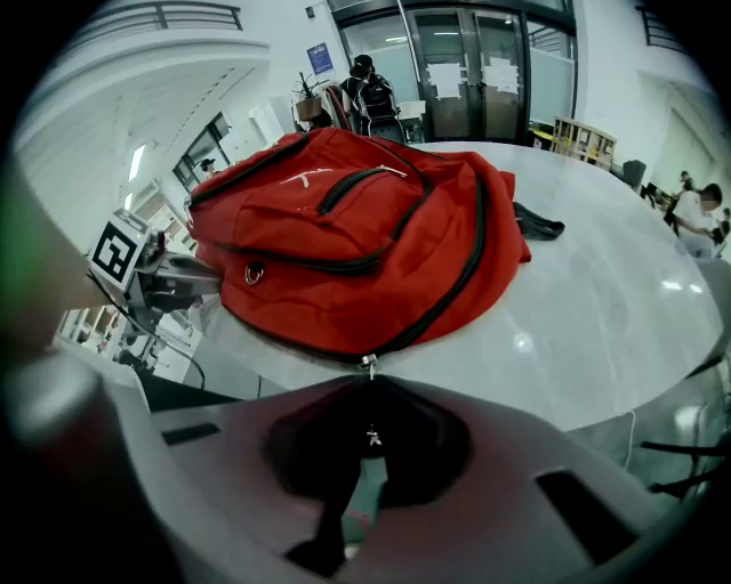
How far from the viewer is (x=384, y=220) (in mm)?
148

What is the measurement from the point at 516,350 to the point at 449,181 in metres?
0.208

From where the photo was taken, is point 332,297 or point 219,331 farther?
point 219,331

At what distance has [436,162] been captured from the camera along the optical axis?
0.212 meters

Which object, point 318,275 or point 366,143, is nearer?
point 318,275

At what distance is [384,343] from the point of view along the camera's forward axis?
12.1cm

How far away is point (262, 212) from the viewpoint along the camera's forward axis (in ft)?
0.491

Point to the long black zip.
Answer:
(466, 277)

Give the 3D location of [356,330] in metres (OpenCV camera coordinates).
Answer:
(-0.011, 0.028, 0.124)

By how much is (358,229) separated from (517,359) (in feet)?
0.517

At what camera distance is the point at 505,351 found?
100mm

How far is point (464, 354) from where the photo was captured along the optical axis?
10.8cm

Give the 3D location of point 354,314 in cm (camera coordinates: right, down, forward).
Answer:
(-1.2, 1.6, 12.2)

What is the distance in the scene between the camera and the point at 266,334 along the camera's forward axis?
147 millimetres

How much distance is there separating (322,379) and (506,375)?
5.04 inches

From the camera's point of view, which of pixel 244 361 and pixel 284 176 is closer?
pixel 244 361

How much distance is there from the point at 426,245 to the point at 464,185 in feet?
0.393

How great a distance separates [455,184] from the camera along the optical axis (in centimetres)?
18.4
